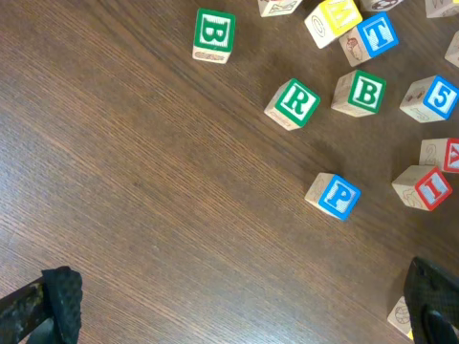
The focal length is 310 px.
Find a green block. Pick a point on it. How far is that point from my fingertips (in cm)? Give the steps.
Where the fingertips would meet: pixel (230, 282), depth ≈ 9.5 cm
Green block: pixel (297, 101), depth ≈ 25.5 cm
Ahead = object depth − fingertip depth = 25.5 − 9.5 = 16.0 cm
Right of the fingertips ≈ 5.4 cm
Down from the fingertips ≈ -9.2 cm
Total distance = √(ahead² + right² + down²) = √(16.0² + 5.4² + (-9.2)²) = 19.2 cm
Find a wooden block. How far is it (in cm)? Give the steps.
Position in the image: (423, 189)
Opposite edges: (408, 167), (435, 207)
Apparent size = √((435 − 408)² + (207 − 167)²) = 48 px
Real size ≈ 4.3 cm
Distance from the camera = focal length × real size ÷ apparent size = 310 × 4.3 ÷ 48 = 27.8 cm
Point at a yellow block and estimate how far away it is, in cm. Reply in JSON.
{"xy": [336, 17], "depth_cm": 25.6}
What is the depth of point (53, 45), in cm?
25.2
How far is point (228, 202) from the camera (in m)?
0.282
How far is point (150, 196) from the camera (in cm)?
27.1
